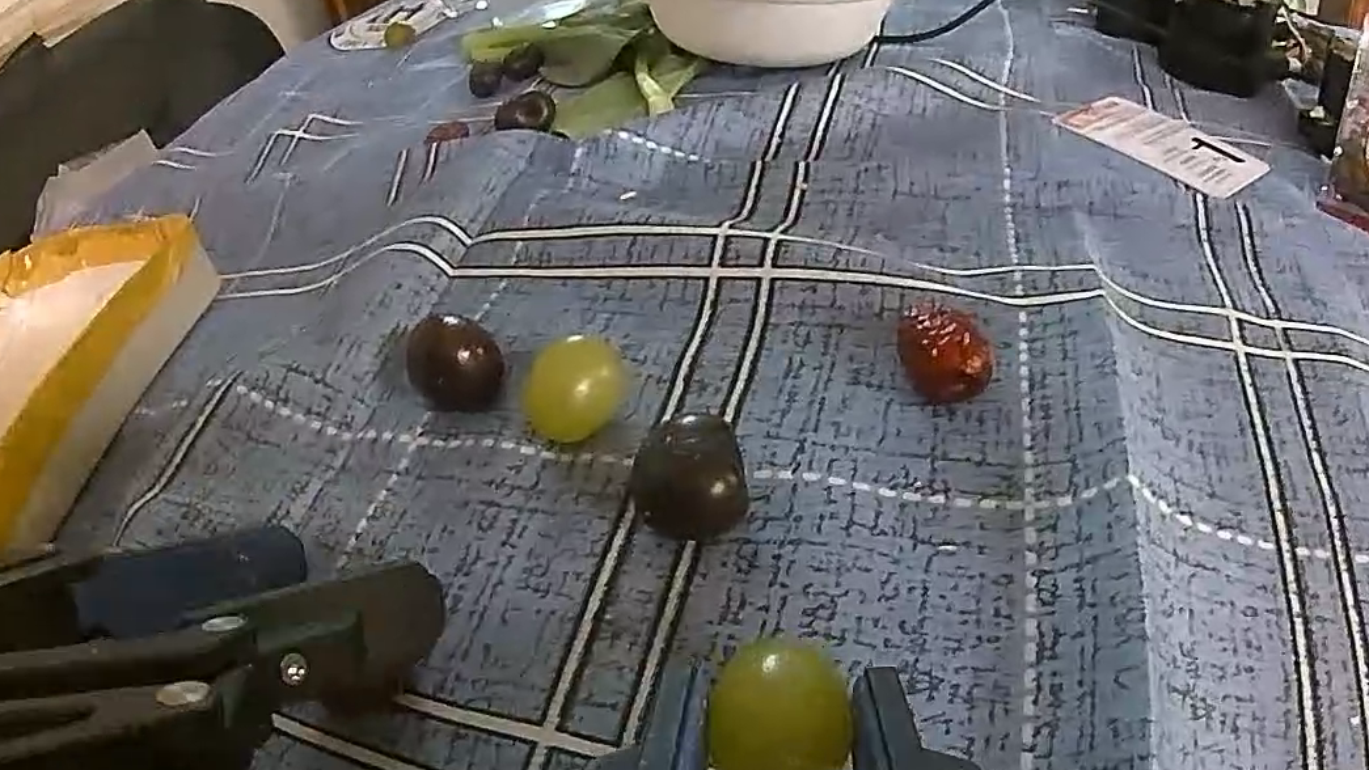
If y grows downward from the top of the photo, does the green grape at (778, 702) have a smaller y than the dull dark fruit at (691, 472)?

no

Suppose the wrist-camera picture is spun 180 degrees. Of the green grape at (778, 702) or the dull dark fruit at (691, 472), which ends up closer to the image's top?

the green grape

